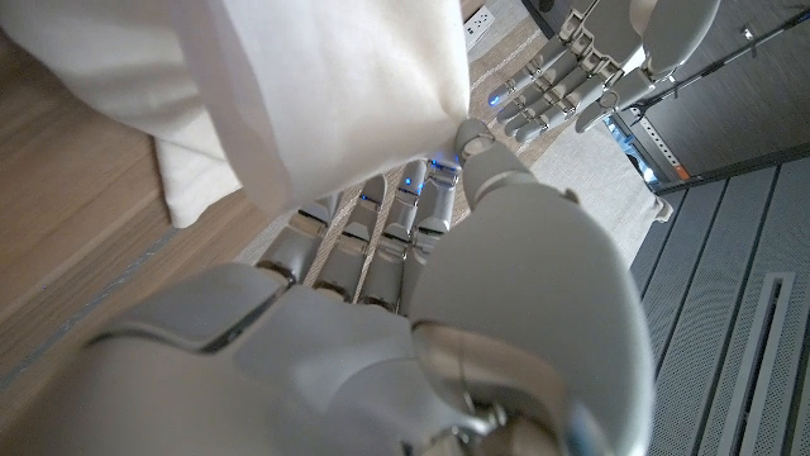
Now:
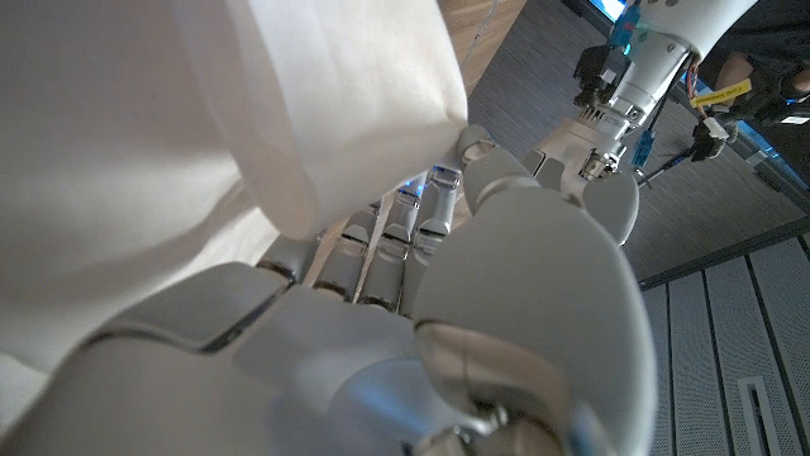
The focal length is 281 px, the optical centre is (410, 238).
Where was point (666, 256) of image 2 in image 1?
[737, 151]
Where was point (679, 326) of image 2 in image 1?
[721, 226]
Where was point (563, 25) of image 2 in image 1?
out of view
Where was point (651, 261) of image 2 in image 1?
[715, 156]
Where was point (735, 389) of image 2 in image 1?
[759, 283]
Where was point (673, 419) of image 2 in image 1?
[682, 306]
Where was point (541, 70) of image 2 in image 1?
out of view
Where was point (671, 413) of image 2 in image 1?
[681, 301]
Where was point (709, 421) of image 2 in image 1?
[717, 309]
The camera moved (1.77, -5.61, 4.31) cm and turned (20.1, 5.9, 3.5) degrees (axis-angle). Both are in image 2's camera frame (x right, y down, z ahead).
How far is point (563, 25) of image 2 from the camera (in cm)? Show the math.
In image 1: out of view, so can't triangulate
Depth by eye ≈ 148.0 cm
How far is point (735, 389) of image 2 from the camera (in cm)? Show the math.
In image 1: (759, 283)
Lens distortion: small, but non-square pixels can throw off triangulation
Depth by eye ≈ 117.9 cm
